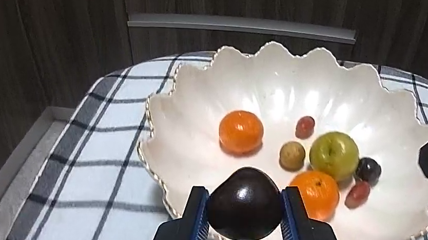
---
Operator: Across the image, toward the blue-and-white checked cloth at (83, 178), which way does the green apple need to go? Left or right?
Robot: left
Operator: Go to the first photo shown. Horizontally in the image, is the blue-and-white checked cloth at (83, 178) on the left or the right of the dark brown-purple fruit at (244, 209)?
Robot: left
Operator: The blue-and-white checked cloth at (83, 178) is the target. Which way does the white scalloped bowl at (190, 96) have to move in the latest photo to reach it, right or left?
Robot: left
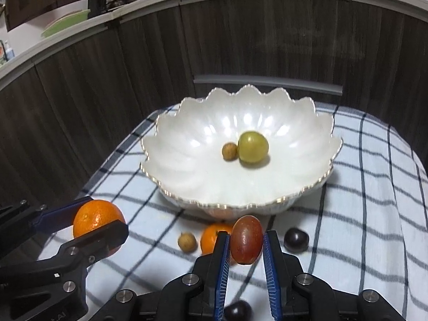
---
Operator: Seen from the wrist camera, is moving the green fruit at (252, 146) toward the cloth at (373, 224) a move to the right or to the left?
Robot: right
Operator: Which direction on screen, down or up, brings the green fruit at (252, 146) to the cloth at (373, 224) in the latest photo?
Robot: down
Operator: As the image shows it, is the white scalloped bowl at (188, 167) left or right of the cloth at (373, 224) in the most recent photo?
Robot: left
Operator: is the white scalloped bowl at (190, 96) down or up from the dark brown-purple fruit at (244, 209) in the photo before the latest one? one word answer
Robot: up
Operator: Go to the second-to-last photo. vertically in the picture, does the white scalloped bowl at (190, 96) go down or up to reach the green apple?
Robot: down
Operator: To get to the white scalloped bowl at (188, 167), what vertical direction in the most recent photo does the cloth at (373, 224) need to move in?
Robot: up
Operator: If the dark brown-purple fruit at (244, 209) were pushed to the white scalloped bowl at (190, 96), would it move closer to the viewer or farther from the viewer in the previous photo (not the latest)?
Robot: farther
